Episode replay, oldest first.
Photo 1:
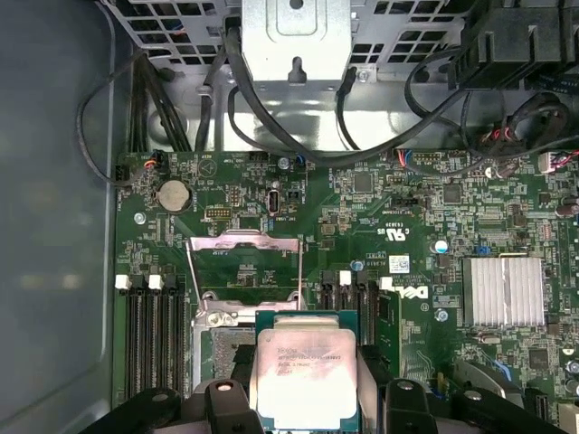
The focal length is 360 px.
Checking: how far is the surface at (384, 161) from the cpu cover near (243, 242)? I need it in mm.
about 106 millimeters
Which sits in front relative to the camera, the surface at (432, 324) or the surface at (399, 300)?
the surface at (399, 300)
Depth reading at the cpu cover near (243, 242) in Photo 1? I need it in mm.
about 227 millimeters
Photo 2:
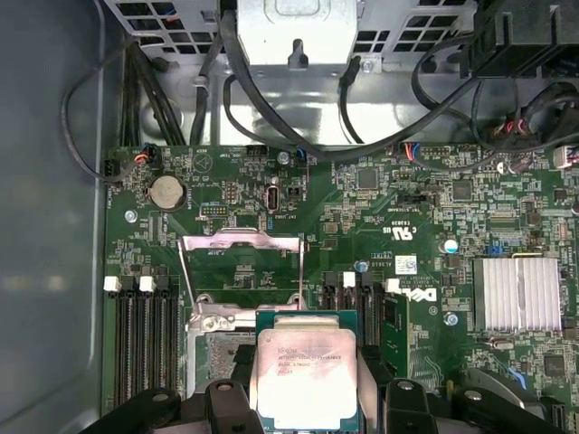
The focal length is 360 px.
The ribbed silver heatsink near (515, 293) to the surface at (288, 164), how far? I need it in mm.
about 153 millimeters
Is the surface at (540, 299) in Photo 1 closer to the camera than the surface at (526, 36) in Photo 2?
no
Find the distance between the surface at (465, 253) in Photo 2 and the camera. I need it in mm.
about 217 millimeters
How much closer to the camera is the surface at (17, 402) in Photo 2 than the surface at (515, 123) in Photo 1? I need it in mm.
69 millimeters
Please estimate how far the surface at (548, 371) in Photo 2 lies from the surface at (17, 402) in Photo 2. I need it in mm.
about 279 millimeters
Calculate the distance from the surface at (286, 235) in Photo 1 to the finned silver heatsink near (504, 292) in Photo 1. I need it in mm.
about 138 millimeters
